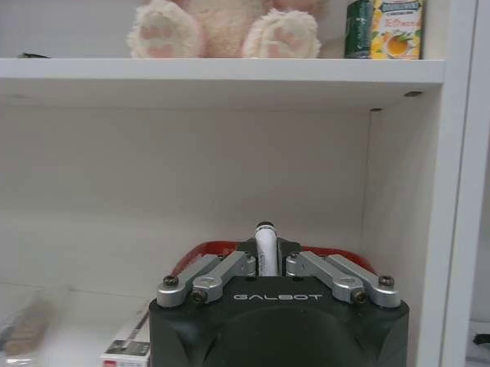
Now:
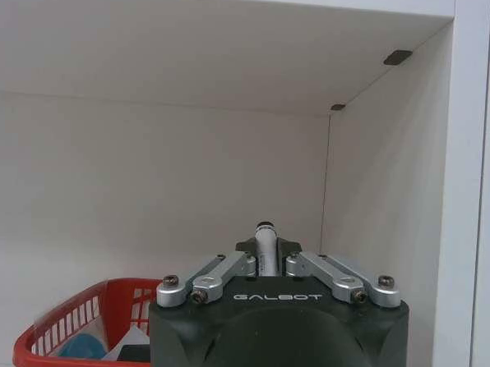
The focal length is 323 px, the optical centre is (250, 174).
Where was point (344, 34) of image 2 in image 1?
[372, 88]
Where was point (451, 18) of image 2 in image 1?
[441, 83]
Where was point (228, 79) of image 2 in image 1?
[290, 101]
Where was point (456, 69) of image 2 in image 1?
[443, 116]
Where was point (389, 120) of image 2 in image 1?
[408, 134]
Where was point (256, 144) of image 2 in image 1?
[310, 138]
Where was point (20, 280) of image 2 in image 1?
[143, 242]
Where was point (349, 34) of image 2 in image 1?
[375, 87]
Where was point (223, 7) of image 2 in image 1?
[294, 82]
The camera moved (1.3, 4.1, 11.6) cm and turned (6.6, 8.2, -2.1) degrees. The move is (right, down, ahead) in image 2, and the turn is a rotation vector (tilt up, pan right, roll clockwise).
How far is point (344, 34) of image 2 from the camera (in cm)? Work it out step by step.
Match in image 1: (372, 88)
Lens distortion: small
With the camera's turn undone = (372, 88) rotated by (-6.6, -8.2, 2.1) degrees = (322, 133)
Disparity in y = 133 - 34 = 99 px
Pixels from centre = 133 - 174 = -41 px
Depth = (focal length · move down - pixels from centre · move ahead) / disparity = (323 · 4.1 - (-41) · 11.6) / 99 = (1324.3 - (-475.6)) / 99 = 1799.9 / 99 = 18.2 cm
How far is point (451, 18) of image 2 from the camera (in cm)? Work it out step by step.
Match in image 1: (441, 83)
Lens distortion: small
With the camera's turn undone = (441, 83) rotated by (-6.6, -8.2, 2.1) degrees = (382, 132)
Disparity in y = 132 - 18 = 114 px
Pixels from centre = 132 - 174 = -42 px
Depth = (focal length · move down - pixels from centre · move ahead) / disparity = (323 · 4.1 - (-42) · 11.6) / 114 = (1324.3 - (-487.2)) / 114 = 1811.5 / 114 = 15.9 cm
